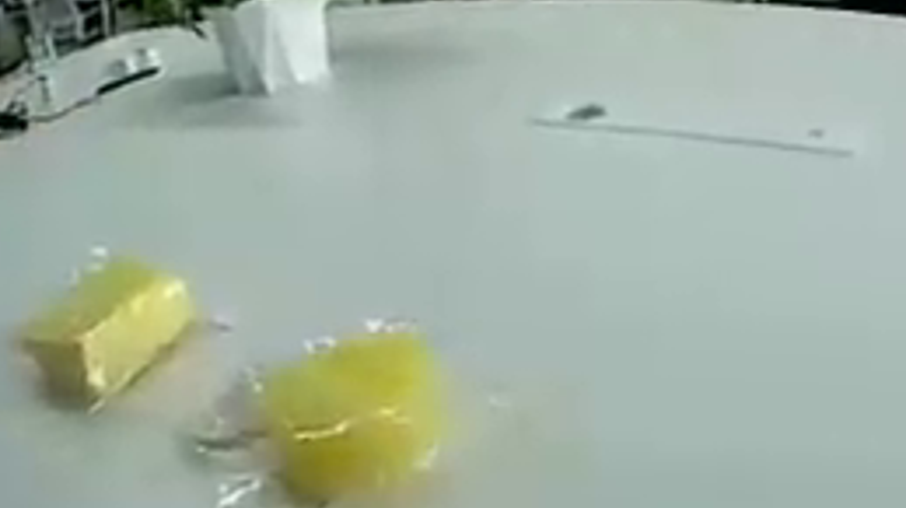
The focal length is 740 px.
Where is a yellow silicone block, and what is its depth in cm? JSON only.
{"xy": [355, 415], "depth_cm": 29.8}
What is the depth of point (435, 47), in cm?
105.3
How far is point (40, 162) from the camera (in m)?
0.835
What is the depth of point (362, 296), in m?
0.439
